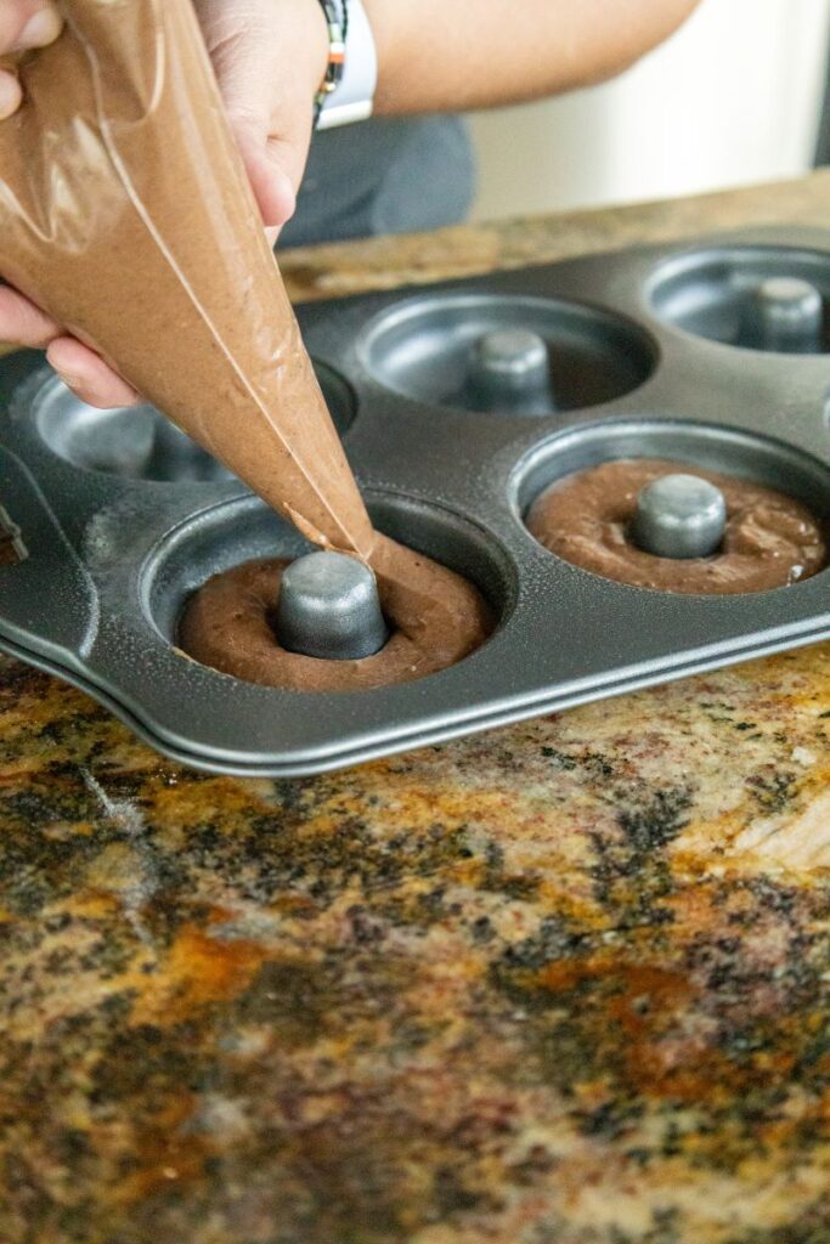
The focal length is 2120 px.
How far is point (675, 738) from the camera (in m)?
0.445
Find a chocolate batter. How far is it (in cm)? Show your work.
Pixel: (404, 657)
Opposite edges: (179, 632), (490, 620)
Apparent size = √((490 - 179)² + (632 - 620)²) = 311 px
True size ≈ 7.0 cm
Distance from the camera = focal length × true size / apparent size = 2120 × 7.0 / 311 = 47.7 cm
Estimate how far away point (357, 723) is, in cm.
42.0
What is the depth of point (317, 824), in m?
0.424
